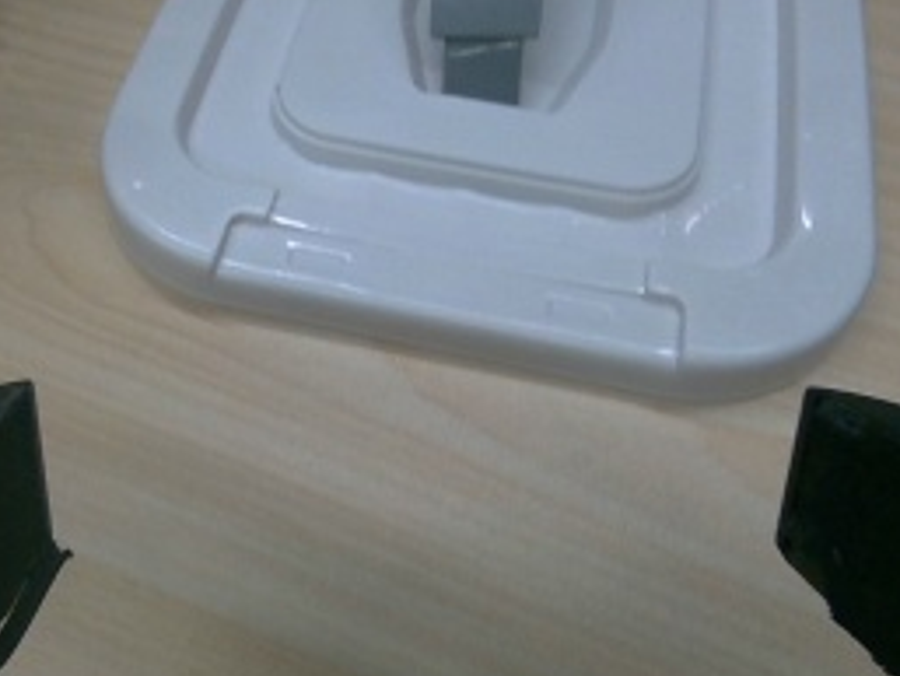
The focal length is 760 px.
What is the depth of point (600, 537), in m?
0.139
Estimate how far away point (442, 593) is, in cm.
13.5
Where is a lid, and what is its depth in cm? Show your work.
Location: (513, 183)
Edge pixels: (106, 171), (870, 171)
Size in pixels = 870 - 106 = 764 px
Real size ≈ 16.4 cm
Distance = focal length * real size / size in pixels = 760 * 16.4 / 764 = 16.3 cm
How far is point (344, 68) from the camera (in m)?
0.181
